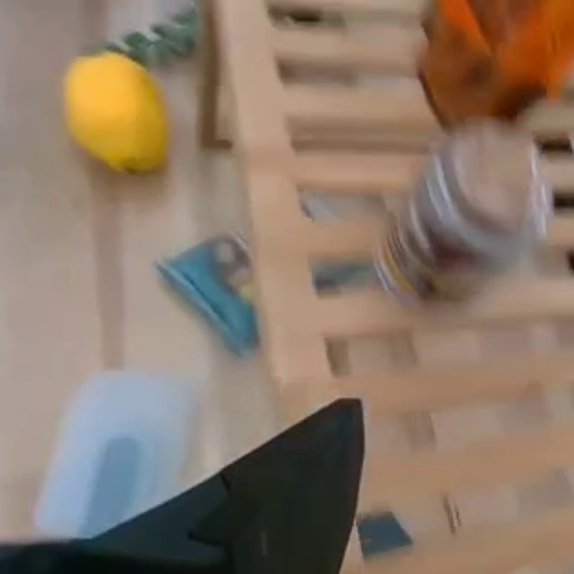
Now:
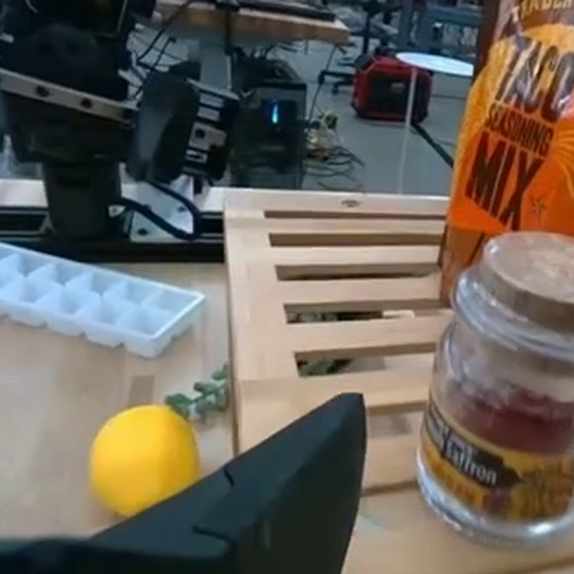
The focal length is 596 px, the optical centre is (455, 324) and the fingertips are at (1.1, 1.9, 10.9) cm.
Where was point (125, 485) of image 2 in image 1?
[102, 139]
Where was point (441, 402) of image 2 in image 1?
[402, 226]
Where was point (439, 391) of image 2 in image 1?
[402, 223]
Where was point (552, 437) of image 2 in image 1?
[474, 269]
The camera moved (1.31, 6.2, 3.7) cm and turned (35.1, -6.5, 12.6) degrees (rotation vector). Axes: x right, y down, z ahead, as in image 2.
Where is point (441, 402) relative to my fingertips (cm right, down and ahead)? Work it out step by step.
Match in image 1: (402, 226)
Lens distortion: small
With the camera's turn undone = (402, 226) rotated by (-35.1, 6.5, -12.6) degrees = (492, 616)
Shift in y = 616 - 402 = 214 px
Pixels from centre = 616 - 324 = 292 px
Depth = (focal length * move down - pixels from centre * move ahead) / shift = (596 * 6.2 - 292 * 3.7) / 214 = (3695.2 - 1080.4) / 214 = 2614.8 / 214 = 12.2 cm
Right of the camera = (x - centre x) * depth / focal length = (441 - 455) * 12.2 / 596 = -0.3 cm
Down from the camera = (y - centre y) * depth / focal length = (402 - 324) * 12.2 / 596 = 1.6 cm
Offset = (right, down, depth) - fingertips = (-0.3, 1.6, 12.2) - (1.1, 1.9, 10.9) = (-1.4, -0.3, 1.3) cm
If I closed now, would that point be between the fingertips? maybe
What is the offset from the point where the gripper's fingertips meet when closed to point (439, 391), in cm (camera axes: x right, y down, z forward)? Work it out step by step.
Match in image 1: (402, 223)
Lens distortion: small
With the camera's turn undone = (402, 223) rotated by (-35.1, 6.5, -12.6) degrees = (491, 613)
Shift in y = 613 - 391 = 222 px
Pixels from centre = 613 - 324 = 289 px
Depth = (focal length * move down - pixels from centre * move ahead) / shift = (596 * 6.2 - 289 * 3.7) / 222 = (3695.2 - 1069.3) / 222 = 2625.9 / 222 = 11.8 cm
Right of the camera = (x - centre x) * depth / focal length = (439 - 455) * 11.8 / 596 = -0.3 cm
Down from the camera = (y - centre y) * depth / focal length = (391 - 324) * 11.8 / 596 = 1.3 cm
Offset = (right, down, depth) - fingertips = (-0.3, 1.3, 11.8) - (1.1, 1.9, 10.9) = (-1.4, -0.6, 0.9) cm
If I closed now, would that point be between the fingertips? maybe
